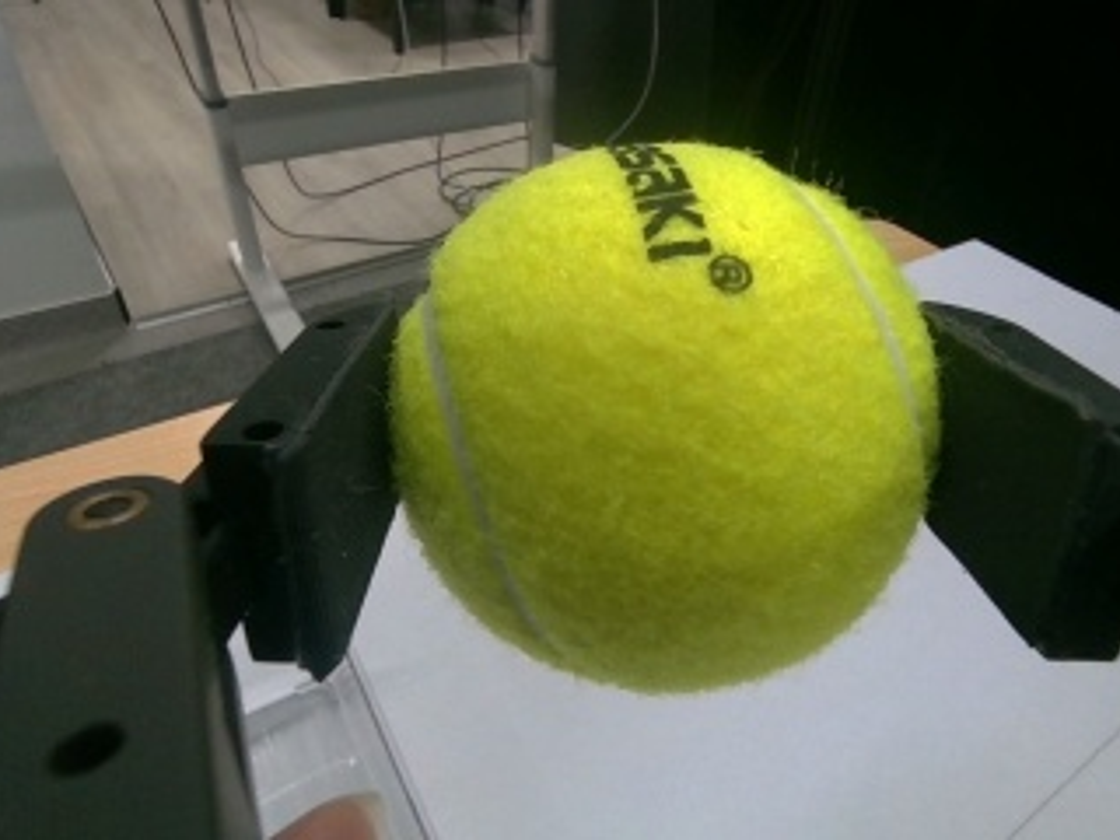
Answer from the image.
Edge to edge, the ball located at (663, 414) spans 2.7 in.
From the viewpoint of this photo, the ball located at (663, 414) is 3.1 in away.
